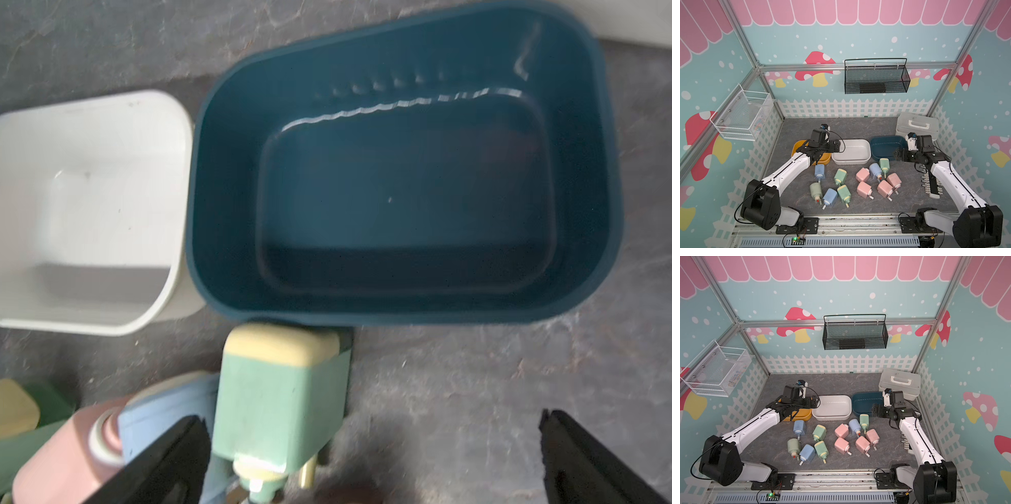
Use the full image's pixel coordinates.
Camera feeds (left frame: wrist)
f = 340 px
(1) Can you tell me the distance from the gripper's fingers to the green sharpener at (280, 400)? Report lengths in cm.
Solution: 9.5 centimeters.
